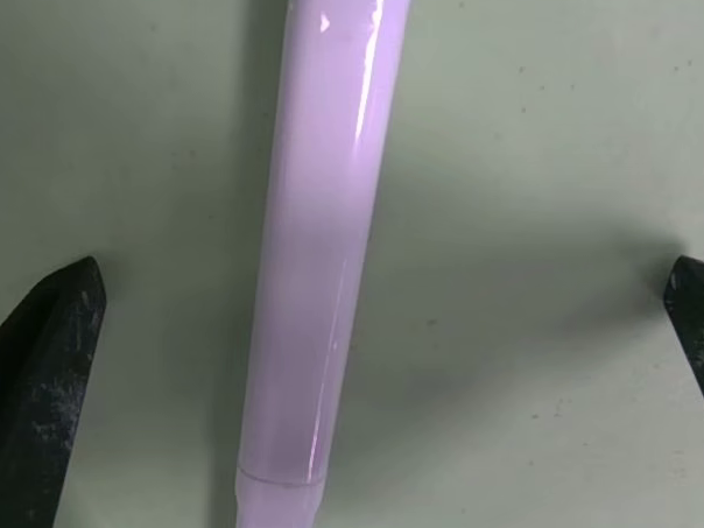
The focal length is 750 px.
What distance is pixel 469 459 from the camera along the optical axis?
142 mm

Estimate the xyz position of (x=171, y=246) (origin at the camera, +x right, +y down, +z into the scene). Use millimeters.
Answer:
(-30, -3, 126)

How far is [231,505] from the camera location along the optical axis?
0.146 m

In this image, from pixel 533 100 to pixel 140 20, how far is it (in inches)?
2.39

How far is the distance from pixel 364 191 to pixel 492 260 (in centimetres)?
2.9

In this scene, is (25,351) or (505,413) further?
(505,413)

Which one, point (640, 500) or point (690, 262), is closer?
point (690, 262)

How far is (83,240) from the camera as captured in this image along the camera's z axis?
12.6 centimetres

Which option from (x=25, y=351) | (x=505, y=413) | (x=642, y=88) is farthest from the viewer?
(x=505, y=413)

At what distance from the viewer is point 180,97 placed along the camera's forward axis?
118 mm

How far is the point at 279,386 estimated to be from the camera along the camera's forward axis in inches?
4.77

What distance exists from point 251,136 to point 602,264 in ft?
0.203

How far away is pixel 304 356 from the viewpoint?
0.119m

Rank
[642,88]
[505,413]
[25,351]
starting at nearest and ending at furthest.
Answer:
[25,351] → [642,88] → [505,413]

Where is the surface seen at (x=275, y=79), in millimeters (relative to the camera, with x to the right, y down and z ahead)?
(-12, -28, 117)

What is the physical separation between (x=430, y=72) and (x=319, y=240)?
0.101ft

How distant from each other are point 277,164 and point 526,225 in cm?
4.3

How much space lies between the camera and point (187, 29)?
0.114 m

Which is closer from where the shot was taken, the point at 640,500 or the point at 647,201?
the point at 647,201

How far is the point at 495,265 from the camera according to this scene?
0.128m

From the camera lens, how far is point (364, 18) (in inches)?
3.92

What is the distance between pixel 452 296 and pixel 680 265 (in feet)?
0.120

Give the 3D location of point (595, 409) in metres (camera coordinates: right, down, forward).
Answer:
(0.045, 0.027, 0.138)
